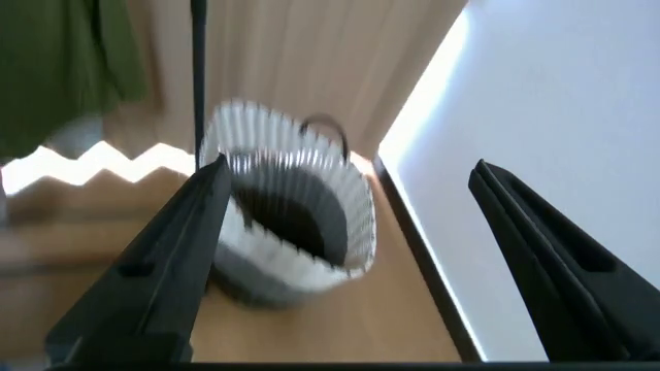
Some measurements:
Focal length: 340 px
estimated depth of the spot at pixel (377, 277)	1108 mm.
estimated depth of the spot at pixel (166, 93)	957 mm.
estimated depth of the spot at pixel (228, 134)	877 mm.
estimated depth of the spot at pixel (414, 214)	1195 mm.
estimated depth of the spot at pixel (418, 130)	1136 mm.
